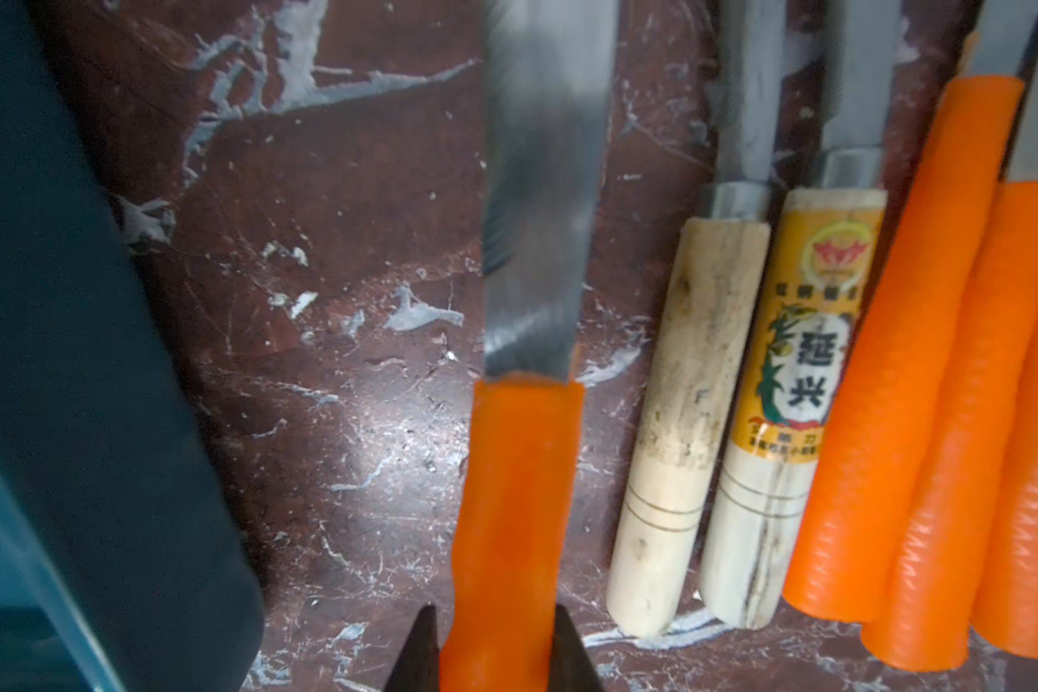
length (the labelled wooden handle at (721, 253)) (meters): 0.13
Euclidean the orange-handled sickle at (876, 443)–the labelled wooden handle at (721, 253) (meters): 0.07
depth to the labelled wooden handle at (721, 253) (meters): 0.11
